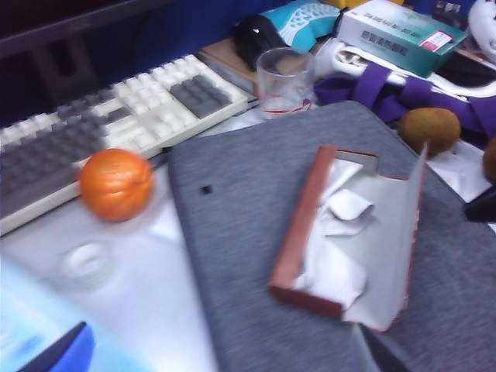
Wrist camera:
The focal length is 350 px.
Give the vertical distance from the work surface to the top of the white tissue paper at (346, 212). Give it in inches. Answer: 2.1
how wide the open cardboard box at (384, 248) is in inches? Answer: 4.0
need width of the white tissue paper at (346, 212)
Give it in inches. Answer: 1.7
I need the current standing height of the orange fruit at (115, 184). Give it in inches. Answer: 2.6
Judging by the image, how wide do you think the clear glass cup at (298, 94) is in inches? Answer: 2.9
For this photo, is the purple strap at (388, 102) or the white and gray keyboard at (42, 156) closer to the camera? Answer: white and gray keyboard
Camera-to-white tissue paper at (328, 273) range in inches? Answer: 11.7
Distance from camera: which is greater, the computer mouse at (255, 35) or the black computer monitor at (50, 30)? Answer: computer mouse
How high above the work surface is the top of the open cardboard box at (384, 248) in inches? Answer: 3.3
